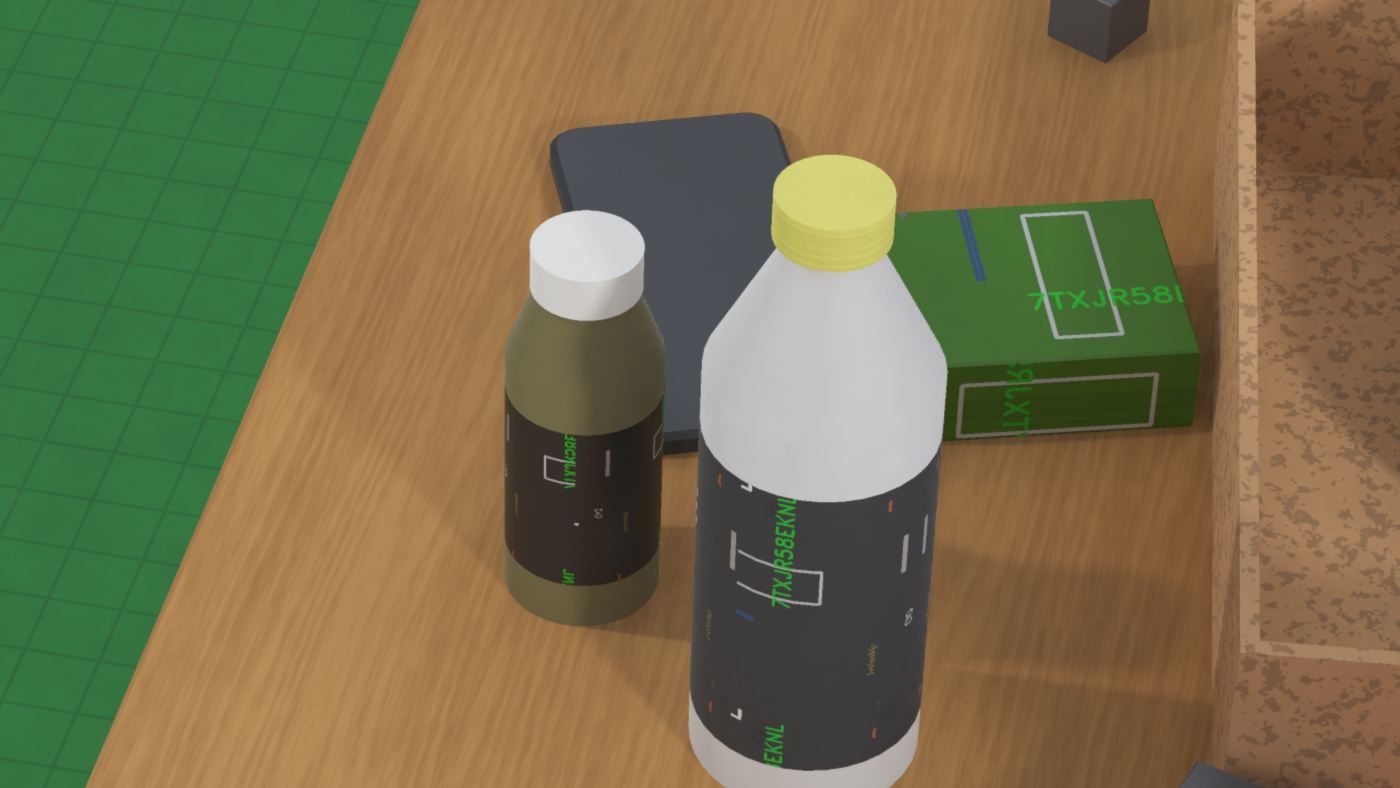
The real-world distance between the point at (1367, 451) and the bottle located at (816, 500) is approximately 0.24m.
The real-world distance between the point at (1359, 404) and the box located at (1052, 317) is approximately 0.09m.
The real-world distance between the point at (1122, 126) and the point at (105, 38) is approximately 1.54m.
